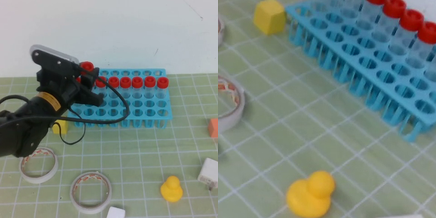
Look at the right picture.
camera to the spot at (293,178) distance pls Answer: Approx. 51.0 cm.
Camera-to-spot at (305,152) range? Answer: Approx. 54.4 cm.
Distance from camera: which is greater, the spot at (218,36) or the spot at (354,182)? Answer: The spot at (218,36).
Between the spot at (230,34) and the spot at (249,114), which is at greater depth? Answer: The spot at (230,34).
